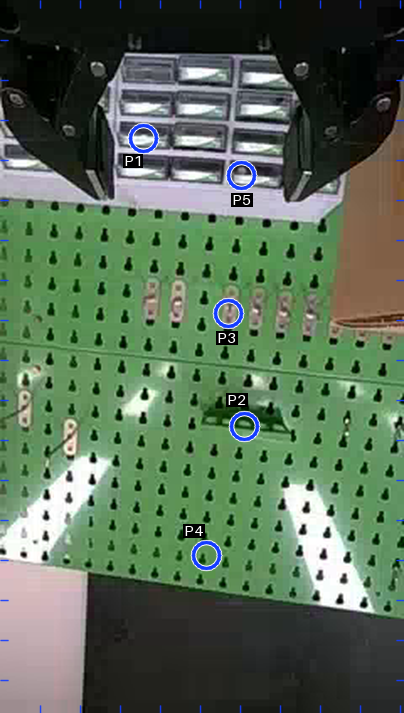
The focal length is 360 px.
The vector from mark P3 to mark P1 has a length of 32.8 cm.
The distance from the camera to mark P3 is 71.2 cm.
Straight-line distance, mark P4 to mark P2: 33.2 cm.
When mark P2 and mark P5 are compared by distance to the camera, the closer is mark P5.
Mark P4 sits 78.9 cm from the camera.
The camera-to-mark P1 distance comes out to 52.3 cm.
